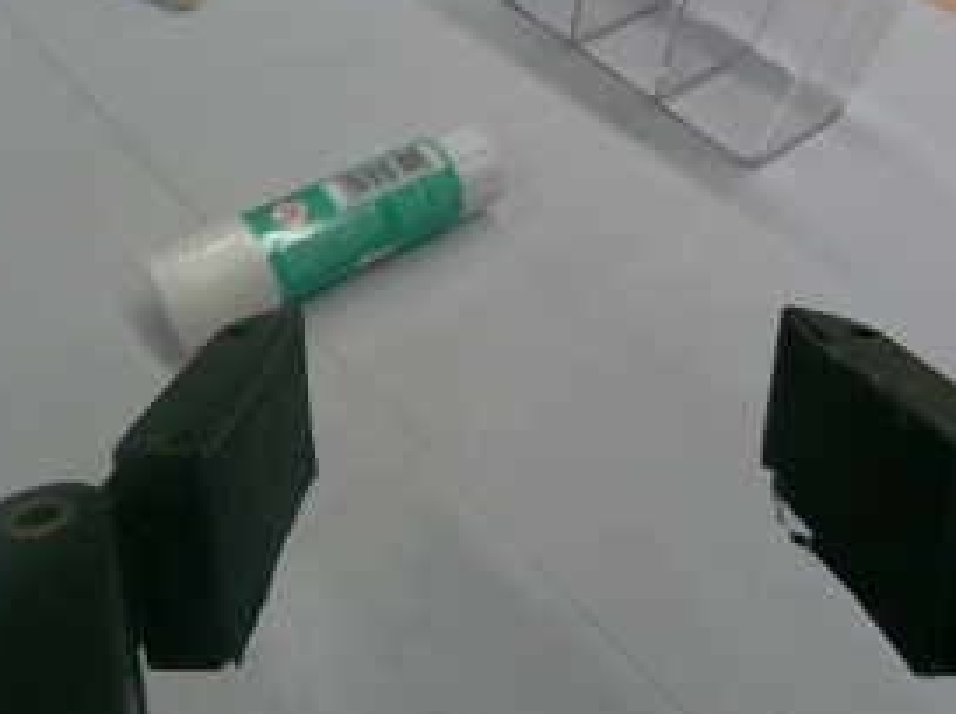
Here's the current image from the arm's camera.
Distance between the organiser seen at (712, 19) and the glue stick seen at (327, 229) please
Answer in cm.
It's about 14.0 centimetres.

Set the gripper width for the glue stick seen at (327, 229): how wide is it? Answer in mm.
I'd estimate 25 millimetres.

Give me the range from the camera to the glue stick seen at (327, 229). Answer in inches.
The glue stick seen at (327, 229) sits about 7.4 inches away.

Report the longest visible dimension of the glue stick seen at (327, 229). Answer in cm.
That's around 9.8 centimetres.

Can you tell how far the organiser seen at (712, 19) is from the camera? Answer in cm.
Approximately 23.6 centimetres.

